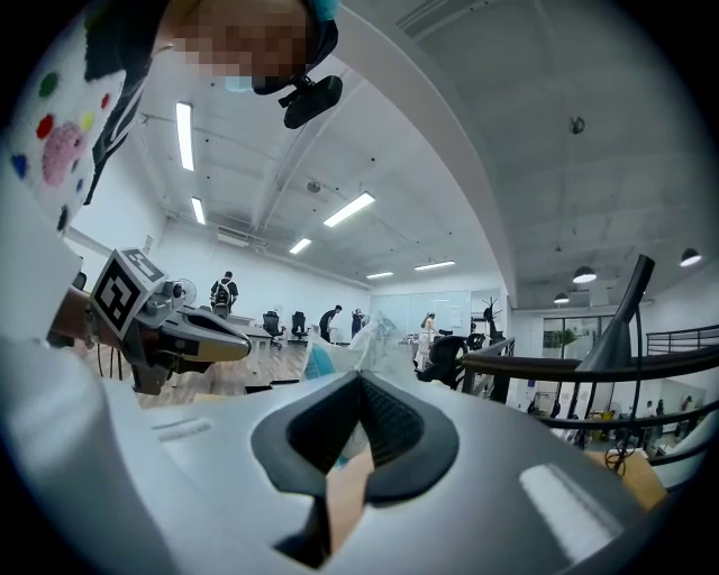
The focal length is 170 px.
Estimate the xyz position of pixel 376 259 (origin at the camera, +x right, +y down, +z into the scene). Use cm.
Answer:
(73.9, -119.6, 689.5)

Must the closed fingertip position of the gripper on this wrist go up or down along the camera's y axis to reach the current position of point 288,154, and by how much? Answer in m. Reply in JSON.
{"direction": "up", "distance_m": 2.163}

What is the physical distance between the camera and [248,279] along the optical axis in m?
4.942

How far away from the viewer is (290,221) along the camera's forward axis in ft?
14.820

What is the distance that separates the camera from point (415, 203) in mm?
3454

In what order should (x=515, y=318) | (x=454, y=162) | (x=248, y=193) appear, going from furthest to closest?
(x=515, y=318) > (x=248, y=193) > (x=454, y=162)

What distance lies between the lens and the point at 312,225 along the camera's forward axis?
466.3cm

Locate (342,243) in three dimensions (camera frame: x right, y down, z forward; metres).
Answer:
(-0.576, -1.575, 5.695)

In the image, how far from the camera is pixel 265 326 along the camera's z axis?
4569 millimetres

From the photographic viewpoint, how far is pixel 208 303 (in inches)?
162.24

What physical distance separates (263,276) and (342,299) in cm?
312.8

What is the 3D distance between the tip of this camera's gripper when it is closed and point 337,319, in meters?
6.637

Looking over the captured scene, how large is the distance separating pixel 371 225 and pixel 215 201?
4216 mm

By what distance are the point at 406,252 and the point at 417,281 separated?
114.6 cm

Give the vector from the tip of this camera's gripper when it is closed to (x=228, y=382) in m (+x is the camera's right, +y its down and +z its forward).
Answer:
(-1.809, 1.250, 1.747)

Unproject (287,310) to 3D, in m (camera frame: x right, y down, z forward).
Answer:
(-2.469, 0.738, 5.573)

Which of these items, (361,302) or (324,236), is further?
(361,302)

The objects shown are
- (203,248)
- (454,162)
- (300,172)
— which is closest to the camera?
(454,162)

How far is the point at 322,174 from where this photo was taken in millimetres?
2869

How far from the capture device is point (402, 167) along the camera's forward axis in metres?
2.576

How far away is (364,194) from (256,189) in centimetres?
257.9

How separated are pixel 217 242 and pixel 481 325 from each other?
8.747m

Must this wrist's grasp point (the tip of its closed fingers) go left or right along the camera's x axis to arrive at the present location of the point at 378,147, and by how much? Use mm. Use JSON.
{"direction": "right", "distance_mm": 310}

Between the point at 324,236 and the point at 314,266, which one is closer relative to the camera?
the point at 324,236

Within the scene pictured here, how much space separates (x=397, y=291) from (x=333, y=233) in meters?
3.309

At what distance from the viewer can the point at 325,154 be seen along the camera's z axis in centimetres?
240.4

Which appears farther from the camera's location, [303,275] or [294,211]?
[303,275]
